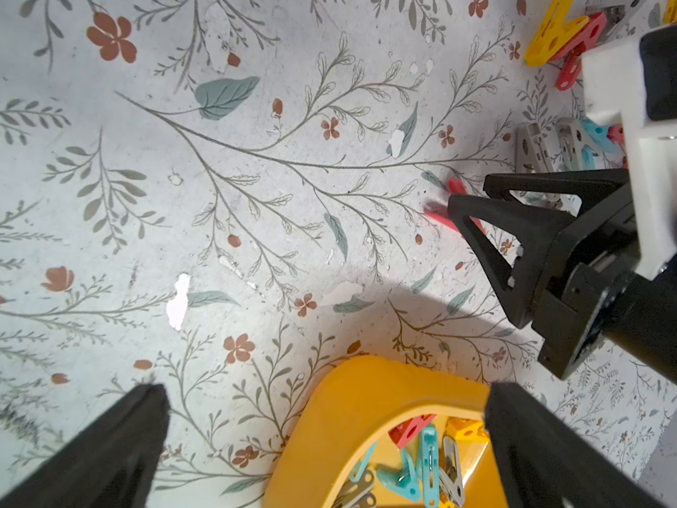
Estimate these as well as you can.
Input: How much should the hand move in the plane at right angles to the fingers to point right at the teal-blue clothespin near (404, 484)?
Output: Right: 55 millimetres; down: 230 millimetres
Input: How much should the hand move in the plane at right angles to the fingers to point right at the yellow clothespin near (557, 31)?
Output: Right: 150 millimetres; up: 79 millimetres
Input: Along the gripper's forward direction, how far do the fingertips have left to the yellow clothespin near (557, 31)?
Output: 198 millimetres
